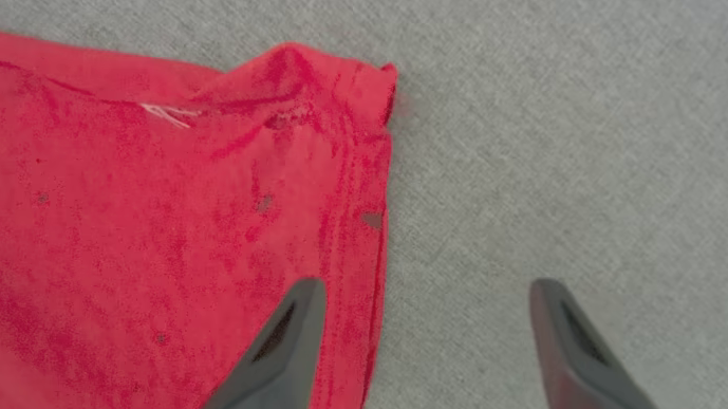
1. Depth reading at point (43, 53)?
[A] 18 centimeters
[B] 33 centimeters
A
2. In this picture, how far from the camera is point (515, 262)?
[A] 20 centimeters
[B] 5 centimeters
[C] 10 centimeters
A
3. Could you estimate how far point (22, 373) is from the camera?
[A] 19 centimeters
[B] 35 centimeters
A
